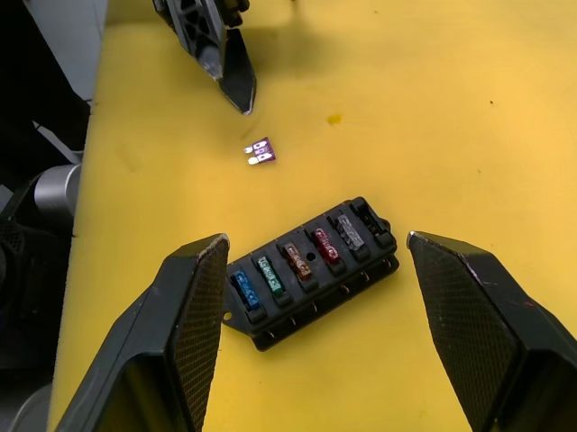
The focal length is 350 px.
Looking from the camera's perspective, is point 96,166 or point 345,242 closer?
point 345,242

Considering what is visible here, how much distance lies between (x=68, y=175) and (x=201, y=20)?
259 millimetres

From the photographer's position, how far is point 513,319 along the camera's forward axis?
6.2 centimetres

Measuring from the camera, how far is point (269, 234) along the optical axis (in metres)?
0.217

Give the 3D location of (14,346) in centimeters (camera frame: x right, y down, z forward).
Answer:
(-22.2, 10.9, 28.3)

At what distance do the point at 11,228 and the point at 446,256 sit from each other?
354 millimetres

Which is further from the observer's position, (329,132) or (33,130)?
(33,130)

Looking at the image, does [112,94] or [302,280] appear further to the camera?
[112,94]

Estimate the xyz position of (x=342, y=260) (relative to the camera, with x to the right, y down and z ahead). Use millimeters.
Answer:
(28, 24, 182)

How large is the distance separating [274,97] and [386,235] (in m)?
0.140

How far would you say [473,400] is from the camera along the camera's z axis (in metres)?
0.072

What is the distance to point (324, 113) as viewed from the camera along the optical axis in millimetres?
257

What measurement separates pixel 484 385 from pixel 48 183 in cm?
43.3

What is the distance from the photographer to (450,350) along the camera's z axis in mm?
82

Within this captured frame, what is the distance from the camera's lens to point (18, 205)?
0.358 metres

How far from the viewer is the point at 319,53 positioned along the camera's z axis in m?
0.285

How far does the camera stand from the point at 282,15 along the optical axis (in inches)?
12.04
